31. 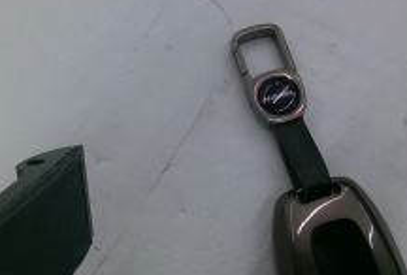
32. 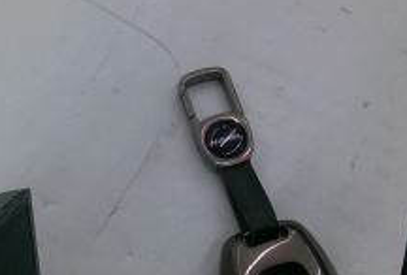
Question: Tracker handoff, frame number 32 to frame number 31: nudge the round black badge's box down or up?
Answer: up

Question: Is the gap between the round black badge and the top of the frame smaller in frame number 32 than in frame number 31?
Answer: no

